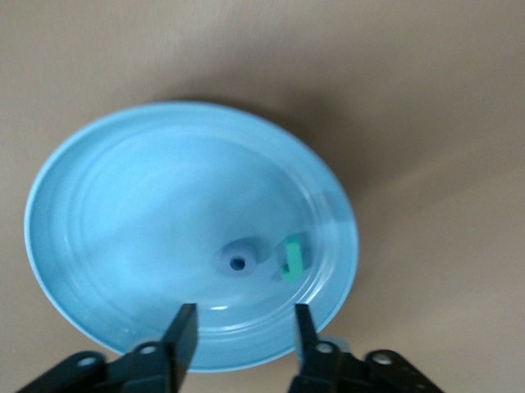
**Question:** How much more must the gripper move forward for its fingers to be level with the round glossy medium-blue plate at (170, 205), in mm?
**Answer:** roughly 37 millimeters

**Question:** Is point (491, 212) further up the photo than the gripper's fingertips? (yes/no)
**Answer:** yes

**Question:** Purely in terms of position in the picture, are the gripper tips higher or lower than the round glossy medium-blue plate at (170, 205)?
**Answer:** lower

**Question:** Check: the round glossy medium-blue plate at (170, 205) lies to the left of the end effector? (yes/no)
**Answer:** yes

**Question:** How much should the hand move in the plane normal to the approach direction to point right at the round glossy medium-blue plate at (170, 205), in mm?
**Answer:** left by 48 millimeters; up by 56 millimeters

